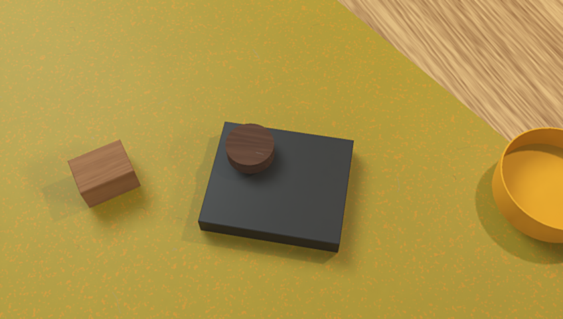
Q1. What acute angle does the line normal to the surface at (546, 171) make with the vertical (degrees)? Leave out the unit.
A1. 0

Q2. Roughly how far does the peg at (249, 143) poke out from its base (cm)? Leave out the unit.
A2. 1.2

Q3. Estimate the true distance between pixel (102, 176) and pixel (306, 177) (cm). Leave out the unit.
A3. 13.7

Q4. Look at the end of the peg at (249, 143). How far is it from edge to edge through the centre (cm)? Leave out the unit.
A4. 3.3

